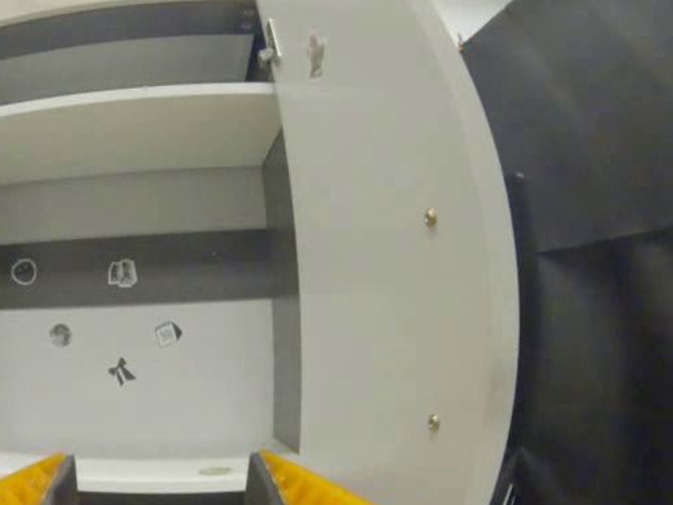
Is it the case that the point at x=323, y=156 is closer to the camera than the shoe cabinet at x=105, y=134? Reply YES or NO.
=> YES
i need the depth for the point at x=199, y=183
=> 66.2 centimetres
From where this photo was taken, how far away is the point at x=75, y=208?
=> 60.4 centimetres
farther from camera: the point at x=40, y=117 or the point at x=241, y=173?
=> the point at x=241, y=173
From where this photo was taken, how far away is the point at x=139, y=345?
=> 62.5 centimetres
Could you estimate how far the point at x=276, y=238 is from the camera?
=> 61.8 centimetres
